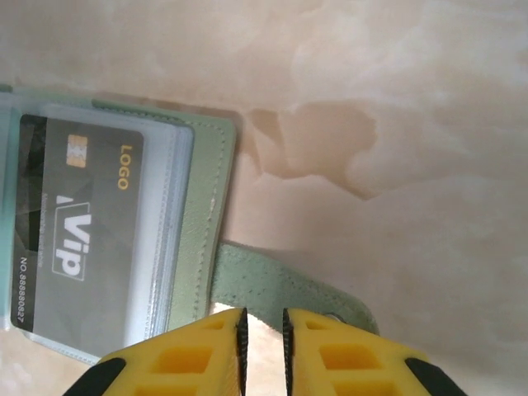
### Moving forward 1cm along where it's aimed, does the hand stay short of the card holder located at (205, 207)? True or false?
True

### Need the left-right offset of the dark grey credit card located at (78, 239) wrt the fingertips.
7.0cm left to line up with the dark grey credit card located at (78, 239).

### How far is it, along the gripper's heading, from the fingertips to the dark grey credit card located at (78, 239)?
3.4cm.

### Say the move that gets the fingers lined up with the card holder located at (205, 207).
Needs 2.0cm left and 2.4cm up to point at the card holder located at (205, 207).

